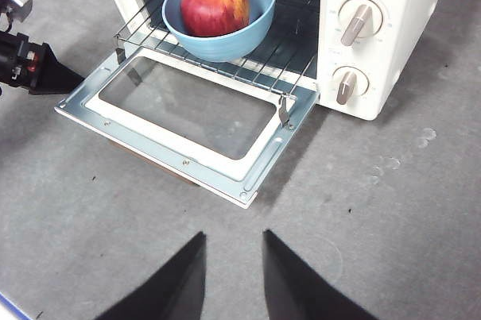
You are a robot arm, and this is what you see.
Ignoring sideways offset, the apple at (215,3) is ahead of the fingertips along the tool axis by 11.0 inches.
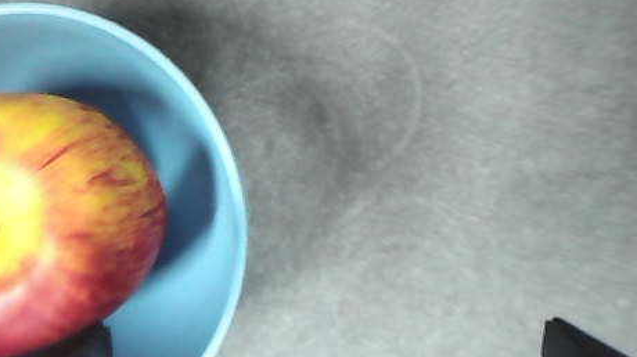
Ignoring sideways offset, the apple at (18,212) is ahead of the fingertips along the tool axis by 1.5 inches.
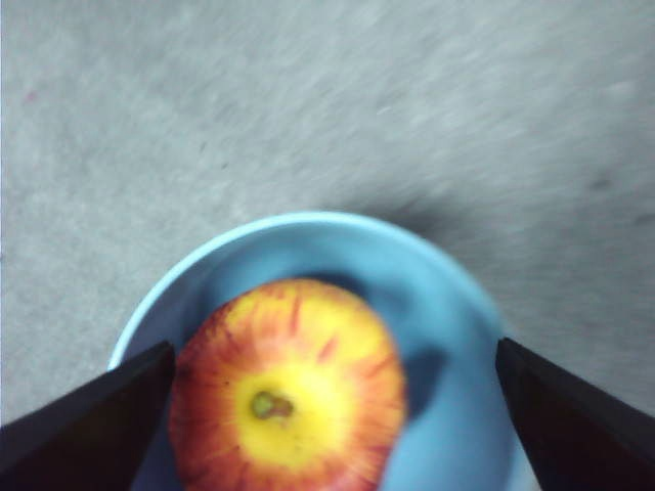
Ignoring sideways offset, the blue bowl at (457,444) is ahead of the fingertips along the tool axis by 0.6 inches.
